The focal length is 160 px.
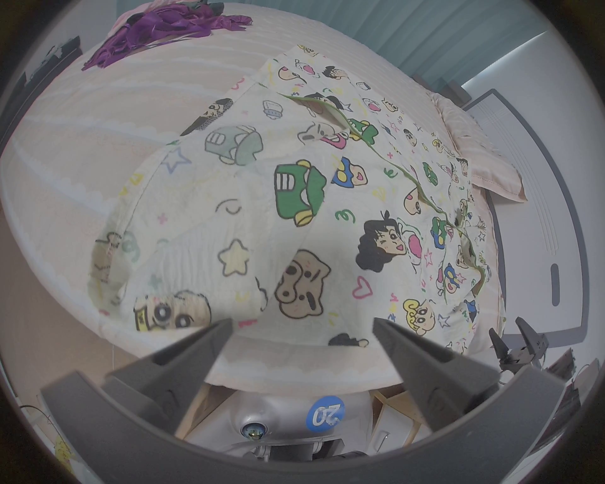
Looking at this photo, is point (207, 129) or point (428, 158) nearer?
point (207, 129)

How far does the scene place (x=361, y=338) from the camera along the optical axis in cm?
12.5

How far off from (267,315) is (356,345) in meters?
0.08

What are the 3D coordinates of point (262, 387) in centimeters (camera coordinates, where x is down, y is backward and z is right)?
(11.5, -10.0, -3.1)

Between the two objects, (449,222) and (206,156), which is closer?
(206,156)

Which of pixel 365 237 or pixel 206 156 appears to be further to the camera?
pixel 365 237

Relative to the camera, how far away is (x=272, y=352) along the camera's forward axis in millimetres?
101

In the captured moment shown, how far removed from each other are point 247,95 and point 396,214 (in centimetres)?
20.5

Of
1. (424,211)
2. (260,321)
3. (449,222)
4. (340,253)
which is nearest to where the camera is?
(260,321)

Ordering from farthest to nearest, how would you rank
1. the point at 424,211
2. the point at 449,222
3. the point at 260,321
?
the point at 449,222 → the point at 424,211 → the point at 260,321

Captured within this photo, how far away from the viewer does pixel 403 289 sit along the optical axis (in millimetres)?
146

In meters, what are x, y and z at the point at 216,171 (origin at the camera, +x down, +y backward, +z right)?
(-0.054, -0.110, -0.065)

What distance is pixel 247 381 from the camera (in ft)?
0.32

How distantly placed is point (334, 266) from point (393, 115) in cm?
33.4

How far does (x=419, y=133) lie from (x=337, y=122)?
0.843ft

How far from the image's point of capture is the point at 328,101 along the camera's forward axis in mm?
155

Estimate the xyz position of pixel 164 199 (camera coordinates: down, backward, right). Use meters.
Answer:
(-0.029, -0.091, -0.095)

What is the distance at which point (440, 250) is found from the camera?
0.19 meters

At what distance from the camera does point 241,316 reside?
9.7 cm

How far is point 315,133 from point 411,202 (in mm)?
147

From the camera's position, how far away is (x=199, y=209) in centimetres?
10.0

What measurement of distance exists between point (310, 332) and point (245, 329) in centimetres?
4.8

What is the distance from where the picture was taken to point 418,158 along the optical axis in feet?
0.78
